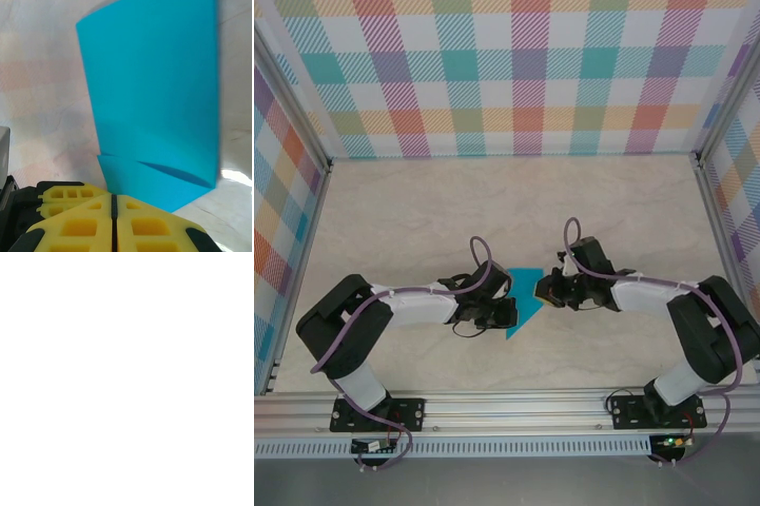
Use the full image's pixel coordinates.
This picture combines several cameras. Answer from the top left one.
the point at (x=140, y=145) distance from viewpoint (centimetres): 13.9
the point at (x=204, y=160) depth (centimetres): 10.8
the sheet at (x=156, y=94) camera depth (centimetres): 11.9
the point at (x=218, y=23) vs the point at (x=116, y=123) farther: point at (x=116, y=123)
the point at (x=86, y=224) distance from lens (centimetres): 6.9
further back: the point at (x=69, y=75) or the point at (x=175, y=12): point at (x=69, y=75)
